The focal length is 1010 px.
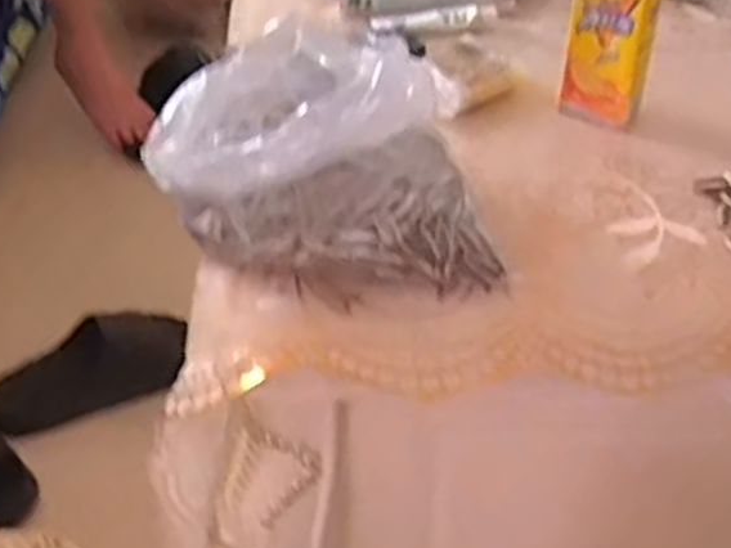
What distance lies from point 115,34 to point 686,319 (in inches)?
48.63

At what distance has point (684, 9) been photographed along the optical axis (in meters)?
0.973

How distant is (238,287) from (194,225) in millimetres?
53

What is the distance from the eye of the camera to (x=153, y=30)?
6.454 feet

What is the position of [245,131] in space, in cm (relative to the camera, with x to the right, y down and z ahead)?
(-8.7, -10.3, 72.4)

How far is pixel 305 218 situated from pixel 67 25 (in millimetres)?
1070

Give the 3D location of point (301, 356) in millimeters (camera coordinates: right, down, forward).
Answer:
(-37, 47, 596)

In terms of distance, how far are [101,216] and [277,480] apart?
82.5cm

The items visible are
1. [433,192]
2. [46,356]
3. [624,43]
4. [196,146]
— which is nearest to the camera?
[196,146]

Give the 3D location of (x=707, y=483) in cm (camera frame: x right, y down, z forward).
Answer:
(25.9, 15.7, 80.0)

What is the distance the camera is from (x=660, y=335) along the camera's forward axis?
620 mm

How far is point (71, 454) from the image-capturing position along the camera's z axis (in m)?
1.161

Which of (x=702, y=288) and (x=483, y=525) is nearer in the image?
(x=702, y=288)

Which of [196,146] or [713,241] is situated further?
[713,241]

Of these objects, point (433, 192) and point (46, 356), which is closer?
point (433, 192)

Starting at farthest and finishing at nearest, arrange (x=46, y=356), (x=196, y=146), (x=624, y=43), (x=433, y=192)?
(x=46, y=356) > (x=624, y=43) > (x=433, y=192) > (x=196, y=146)

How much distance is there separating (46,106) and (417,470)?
1125 mm

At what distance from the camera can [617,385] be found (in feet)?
2.000

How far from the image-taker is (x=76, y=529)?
108.2cm

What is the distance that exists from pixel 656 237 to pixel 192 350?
12.51 inches

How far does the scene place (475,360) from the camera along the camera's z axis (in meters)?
0.599

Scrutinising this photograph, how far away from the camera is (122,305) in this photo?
129.2cm

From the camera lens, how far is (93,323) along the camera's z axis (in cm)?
122.6
